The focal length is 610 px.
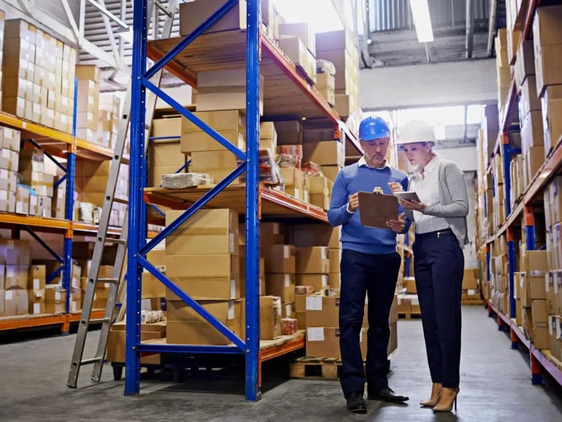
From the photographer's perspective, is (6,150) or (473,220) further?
(473,220)

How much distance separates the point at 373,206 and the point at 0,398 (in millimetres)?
3033

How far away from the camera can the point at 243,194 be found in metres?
4.74

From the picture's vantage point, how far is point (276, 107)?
6641 mm

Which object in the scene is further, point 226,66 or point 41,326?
point 41,326

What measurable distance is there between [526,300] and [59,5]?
11588 millimetres

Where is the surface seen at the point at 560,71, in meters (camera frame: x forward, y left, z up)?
(4.19, -1.93, 0.96)

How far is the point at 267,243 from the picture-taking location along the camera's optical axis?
6.11 m

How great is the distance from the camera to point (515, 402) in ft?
14.2

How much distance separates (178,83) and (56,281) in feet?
26.2

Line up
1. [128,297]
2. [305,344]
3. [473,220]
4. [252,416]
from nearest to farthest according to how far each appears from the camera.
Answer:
1. [252,416]
2. [128,297]
3. [305,344]
4. [473,220]

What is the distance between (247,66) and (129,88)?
122 cm

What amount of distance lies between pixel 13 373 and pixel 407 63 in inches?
495

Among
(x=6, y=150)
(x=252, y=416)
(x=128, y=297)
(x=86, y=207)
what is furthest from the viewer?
(x=86, y=207)

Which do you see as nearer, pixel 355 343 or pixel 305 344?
pixel 355 343

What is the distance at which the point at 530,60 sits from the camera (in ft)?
17.1

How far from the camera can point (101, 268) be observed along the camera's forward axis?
1047cm

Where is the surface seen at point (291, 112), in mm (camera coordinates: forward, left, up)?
(6816, -112, 1101)

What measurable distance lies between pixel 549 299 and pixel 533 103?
169cm

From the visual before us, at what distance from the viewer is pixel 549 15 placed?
14.3ft

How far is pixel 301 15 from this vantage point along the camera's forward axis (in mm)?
9406

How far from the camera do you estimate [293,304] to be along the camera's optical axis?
6.16 m

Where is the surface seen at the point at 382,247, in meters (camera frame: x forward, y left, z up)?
(4.20, -0.70, -0.25)
